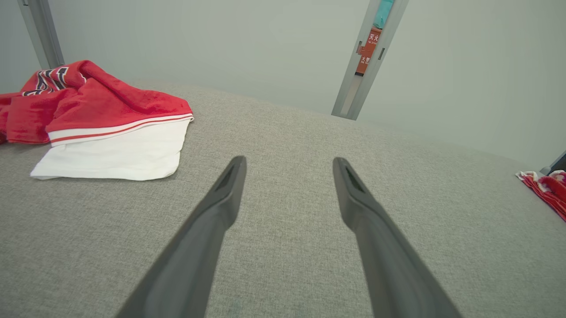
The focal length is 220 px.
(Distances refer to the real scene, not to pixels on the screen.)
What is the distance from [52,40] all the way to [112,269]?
92.3 cm

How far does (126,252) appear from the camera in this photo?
0.556ft

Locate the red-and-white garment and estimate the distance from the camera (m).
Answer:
[102, 114], 0.264 m

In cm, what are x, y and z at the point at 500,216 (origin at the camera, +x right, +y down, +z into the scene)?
(30.7, 9.2, 28.9)

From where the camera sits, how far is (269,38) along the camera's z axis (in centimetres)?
66.0

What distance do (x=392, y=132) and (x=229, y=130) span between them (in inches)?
13.82

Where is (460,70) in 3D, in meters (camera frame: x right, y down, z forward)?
(0.576, -0.265, 0.676)

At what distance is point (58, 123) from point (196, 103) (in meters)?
0.190

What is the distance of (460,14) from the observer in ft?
1.941

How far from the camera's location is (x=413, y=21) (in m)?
0.610

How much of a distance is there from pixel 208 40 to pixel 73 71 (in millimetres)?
484

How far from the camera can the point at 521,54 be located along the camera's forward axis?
64.1 cm

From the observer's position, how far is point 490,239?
250mm

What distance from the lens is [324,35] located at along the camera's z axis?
0.648 metres

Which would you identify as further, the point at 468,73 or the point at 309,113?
the point at 468,73

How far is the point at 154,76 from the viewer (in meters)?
0.738

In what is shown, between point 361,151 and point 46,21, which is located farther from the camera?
point 46,21

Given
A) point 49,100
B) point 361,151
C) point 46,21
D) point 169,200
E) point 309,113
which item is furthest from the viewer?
point 46,21
